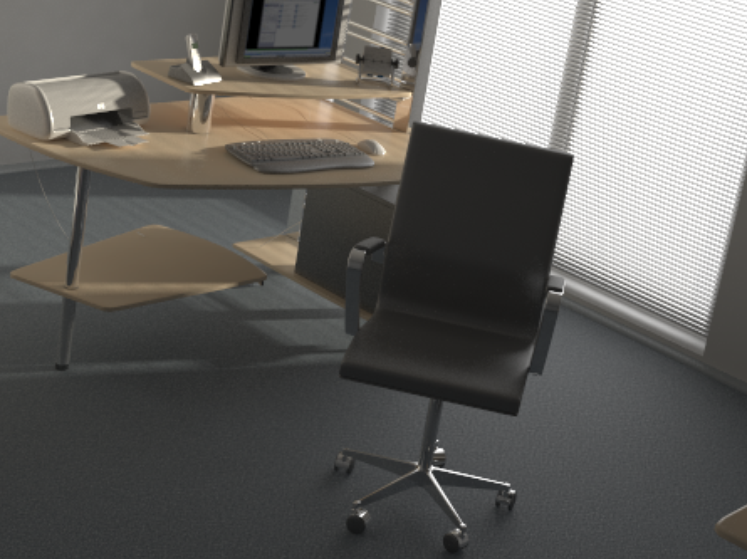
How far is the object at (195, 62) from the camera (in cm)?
497.4
